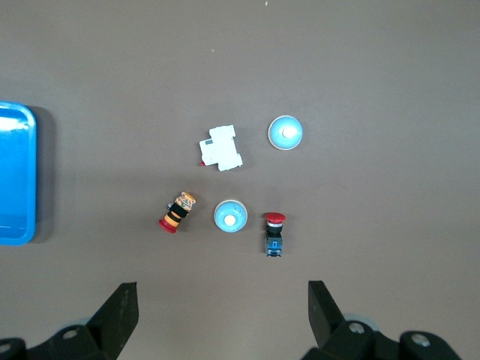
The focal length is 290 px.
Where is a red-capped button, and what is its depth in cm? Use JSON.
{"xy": [275, 217], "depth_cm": 54.1}
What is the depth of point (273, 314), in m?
0.60
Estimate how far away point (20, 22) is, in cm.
52.1
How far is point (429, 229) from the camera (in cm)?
57.8
